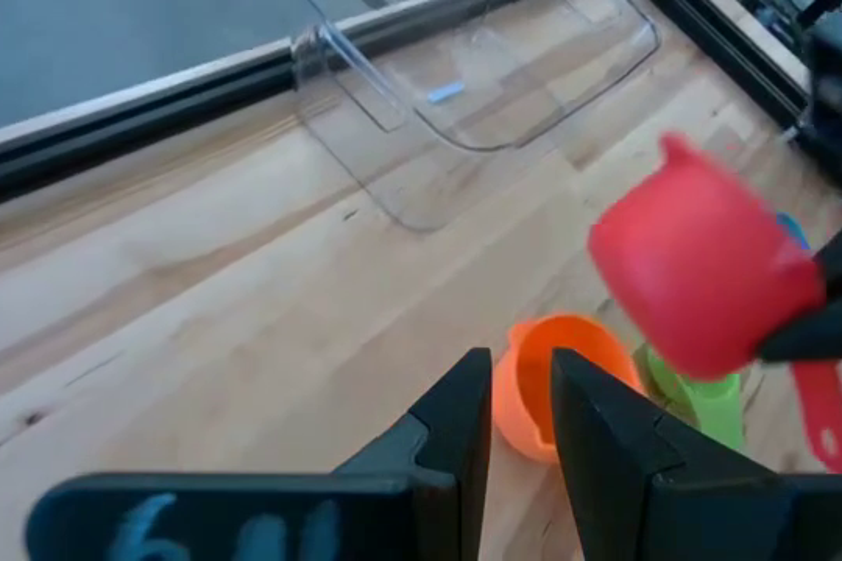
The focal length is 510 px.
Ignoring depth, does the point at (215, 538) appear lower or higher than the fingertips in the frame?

lower

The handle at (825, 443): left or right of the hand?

right

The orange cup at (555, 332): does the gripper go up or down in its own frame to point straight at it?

down

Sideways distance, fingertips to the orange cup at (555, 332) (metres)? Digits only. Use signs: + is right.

0.035

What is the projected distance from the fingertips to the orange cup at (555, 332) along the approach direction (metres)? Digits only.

0.185

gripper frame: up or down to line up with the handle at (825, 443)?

down

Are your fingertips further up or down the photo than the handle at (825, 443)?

up

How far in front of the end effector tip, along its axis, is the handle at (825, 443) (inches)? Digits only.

2.8

